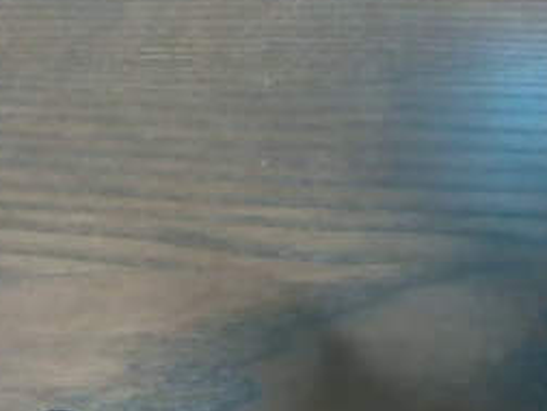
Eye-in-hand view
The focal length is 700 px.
> Of the two, the spot at pixel x=457, y=394 and the spot at pixel x=199, y=100, which is closest to the camera?
spot at pixel x=457, y=394
> Find out if the spot at pixel x=139, y=349 is farther than 9.1 centimeters from the camera
Return a boolean.
true
> Tell me if the spot at pixel x=321, y=239 is beyond 27 centimeters from the camera. Return a boolean.
false
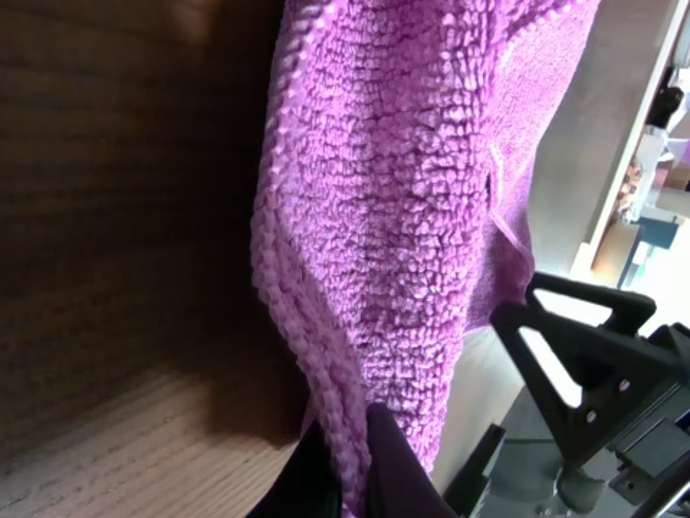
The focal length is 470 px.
> Of the two, the spot at pixel x=456, y=330 and the spot at pixel x=341, y=23, which is closest to the camera?
spot at pixel x=341, y=23
> Find out if the spot at pixel x=214, y=348 is farther than 4 centimeters from the camera
Return a boolean.
true
> Tell me if the spot at pixel x=601, y=269 is beyond 50 centimeters from the camera. Return a boolean.
true
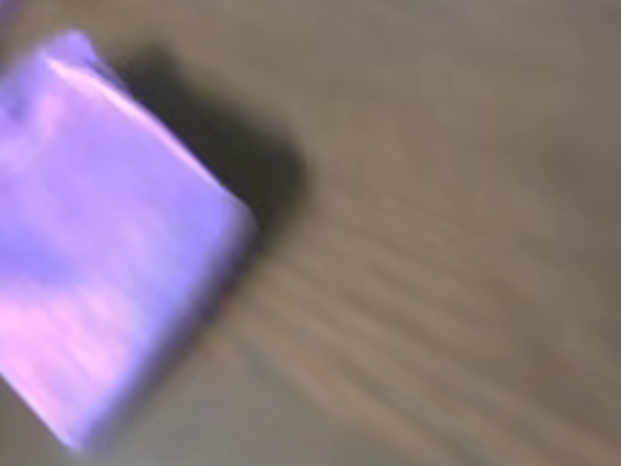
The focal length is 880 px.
> Find out if the spot at pixel x=565, y=326 is farther than 90 centimeters from the camera
Return a boolean.
false
> Tell me if the spot at pixel x=79, y=74 is beyond 50 centimeters from the camera. Return a boolean.
false
